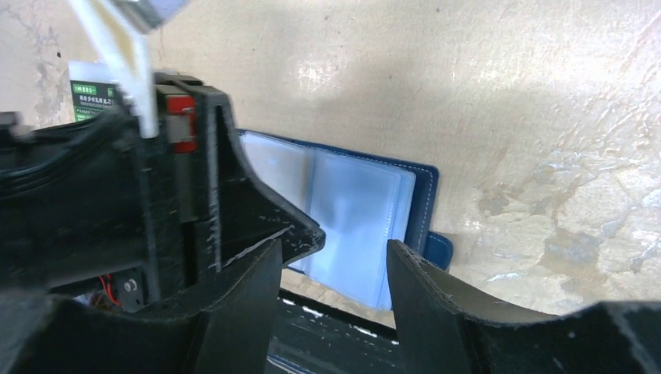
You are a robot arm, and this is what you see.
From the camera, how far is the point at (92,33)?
9.8 cm
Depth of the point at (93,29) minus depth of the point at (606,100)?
-6.0 cm
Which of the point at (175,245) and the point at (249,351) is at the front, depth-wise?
The point at (249,351)
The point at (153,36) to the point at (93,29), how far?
21.9 cm
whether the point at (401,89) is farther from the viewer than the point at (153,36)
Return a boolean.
False
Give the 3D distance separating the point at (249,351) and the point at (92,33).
10.2 cm
